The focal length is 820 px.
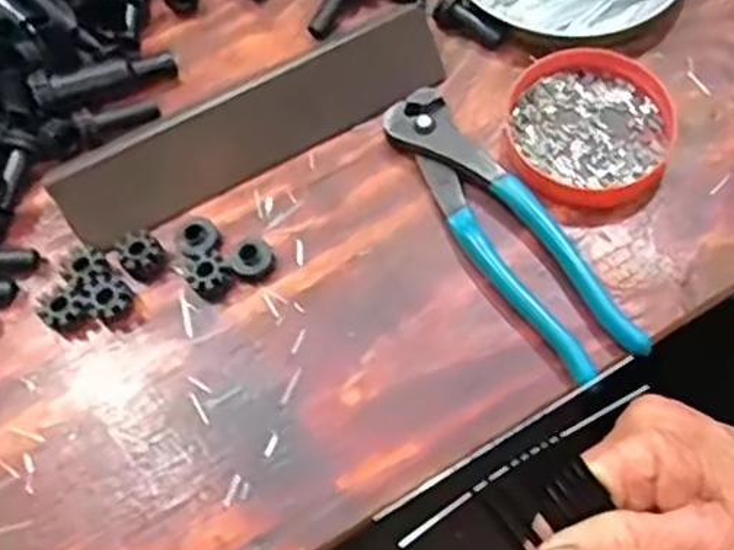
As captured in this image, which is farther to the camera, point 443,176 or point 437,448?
point 443,176

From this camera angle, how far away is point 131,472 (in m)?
0.349

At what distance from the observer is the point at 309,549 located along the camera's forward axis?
326 mm

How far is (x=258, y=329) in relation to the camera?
0.371m

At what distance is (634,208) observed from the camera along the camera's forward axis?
1.241 feet

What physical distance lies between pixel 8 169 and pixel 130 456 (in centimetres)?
15.1

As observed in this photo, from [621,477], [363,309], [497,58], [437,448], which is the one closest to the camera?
[621,477]

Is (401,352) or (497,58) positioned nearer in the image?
(401,352)

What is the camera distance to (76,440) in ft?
1.174

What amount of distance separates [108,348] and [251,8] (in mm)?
201

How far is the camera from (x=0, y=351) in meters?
0.379

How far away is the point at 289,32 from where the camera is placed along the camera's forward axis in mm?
441

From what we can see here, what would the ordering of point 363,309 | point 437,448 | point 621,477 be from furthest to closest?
point 363,309 → point 437,448 → point 621,477

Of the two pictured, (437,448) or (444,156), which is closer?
(437,448)

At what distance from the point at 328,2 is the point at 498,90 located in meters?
0.104

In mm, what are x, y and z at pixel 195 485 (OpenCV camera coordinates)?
(-69, 87, 345)

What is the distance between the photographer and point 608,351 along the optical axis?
1.136ft

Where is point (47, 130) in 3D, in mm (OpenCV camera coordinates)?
(-148, -68, 411)

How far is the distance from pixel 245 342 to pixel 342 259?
57 mm

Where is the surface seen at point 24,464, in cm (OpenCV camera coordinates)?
(-13.9, 7.9, 35.5)

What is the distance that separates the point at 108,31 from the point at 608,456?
1.095 ft

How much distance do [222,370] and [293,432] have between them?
0.044m

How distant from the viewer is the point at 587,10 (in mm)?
429
